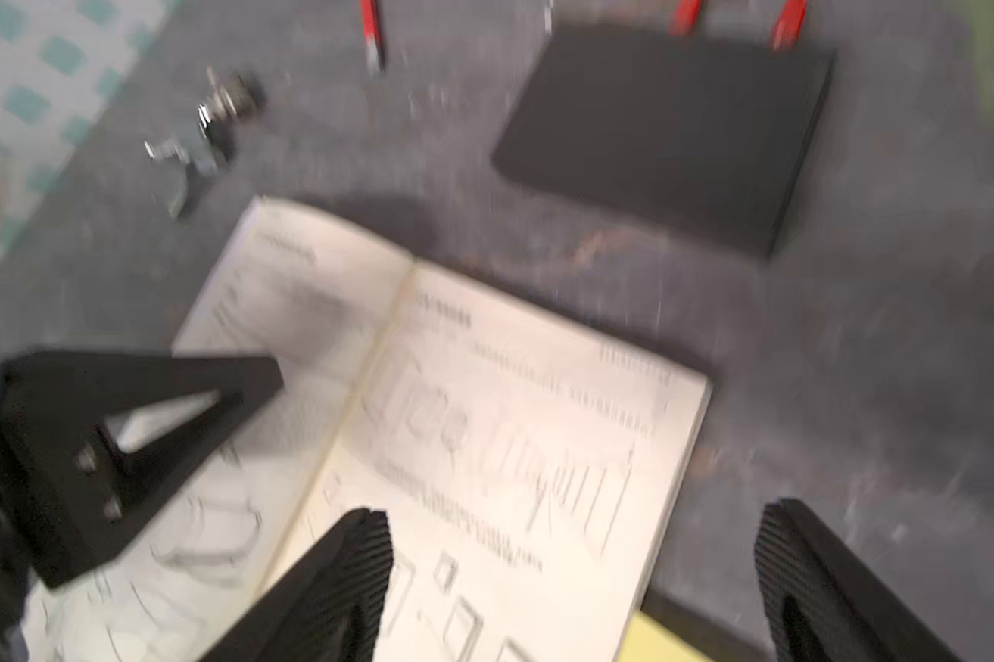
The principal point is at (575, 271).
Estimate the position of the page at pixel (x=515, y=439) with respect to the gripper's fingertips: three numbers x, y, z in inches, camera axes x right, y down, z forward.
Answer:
(-1.1, 1.2, 6.0)
